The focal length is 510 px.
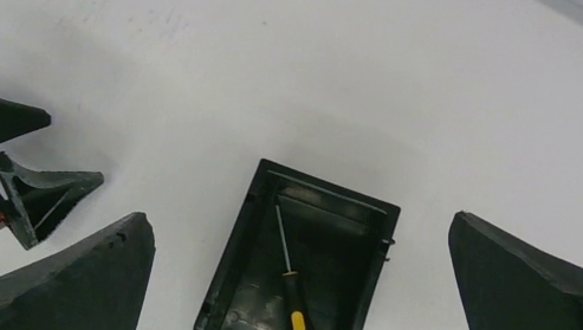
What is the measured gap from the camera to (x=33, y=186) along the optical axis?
0.367 metres

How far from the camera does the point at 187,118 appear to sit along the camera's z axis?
0.502m

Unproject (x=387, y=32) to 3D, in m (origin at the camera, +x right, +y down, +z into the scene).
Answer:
(0.099, -0.137, 0.523)

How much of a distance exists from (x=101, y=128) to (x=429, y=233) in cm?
33.0

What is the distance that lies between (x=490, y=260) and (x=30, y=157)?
1.569ft

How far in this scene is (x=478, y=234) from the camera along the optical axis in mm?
126

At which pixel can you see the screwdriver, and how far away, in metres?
[290, 286], 0.448 metres

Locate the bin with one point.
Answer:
(237, 276)

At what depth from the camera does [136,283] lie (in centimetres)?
13.6

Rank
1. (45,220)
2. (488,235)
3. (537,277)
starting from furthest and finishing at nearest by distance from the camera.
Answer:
(45,220), (488,235), (537,277)

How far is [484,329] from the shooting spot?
0.398 feet

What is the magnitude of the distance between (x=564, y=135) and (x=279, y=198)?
0.288m

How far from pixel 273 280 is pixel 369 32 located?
0.875 feet

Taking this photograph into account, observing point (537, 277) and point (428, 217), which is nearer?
point (537, 277)

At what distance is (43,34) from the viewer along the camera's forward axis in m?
0.526

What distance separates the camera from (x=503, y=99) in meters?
0.503

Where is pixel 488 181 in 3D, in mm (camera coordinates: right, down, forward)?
(190, 16, 484)

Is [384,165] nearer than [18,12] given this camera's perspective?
Yes

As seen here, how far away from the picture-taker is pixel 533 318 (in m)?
0.095
